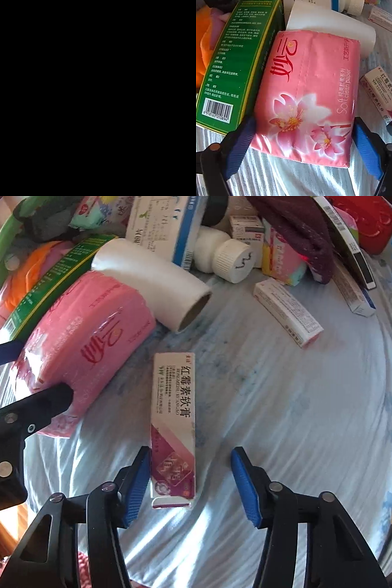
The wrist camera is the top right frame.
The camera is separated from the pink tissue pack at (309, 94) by 10.9 cm.
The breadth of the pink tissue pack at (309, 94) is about 8.0 cm.
